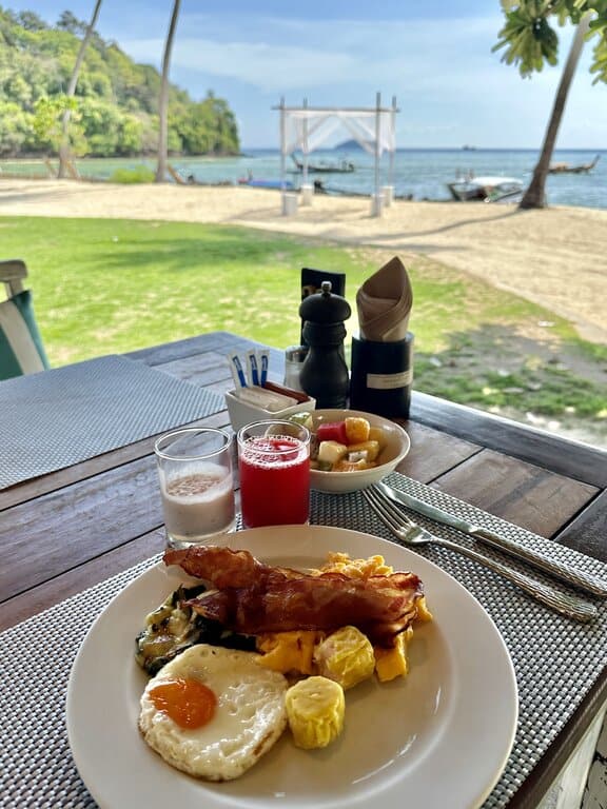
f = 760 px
### Does a 33 mm opening suffice to grasp the drinking glass at <196, 486> across its width? (yes/no)
no

### Looking at the picture, what's the actual width of the glass of red juice at <274, 473>? A rough figure will do.
54 mm

### need width of the fried egg at <213, 711>
A rough figure will do.
82 mm

### what length is the drinking glass at <196, 486>
A rough figure will do.
91 mm

### Which is nearer to the camera, would you say: the drinking glass at <196, 486> or the black pepper grinder at <325, 348>?
the drinking glass

### Tell me which is bigger: the glass of red juice at <274, 473> or the black pepper grinder at <325, 348>.
the black pepper grinder

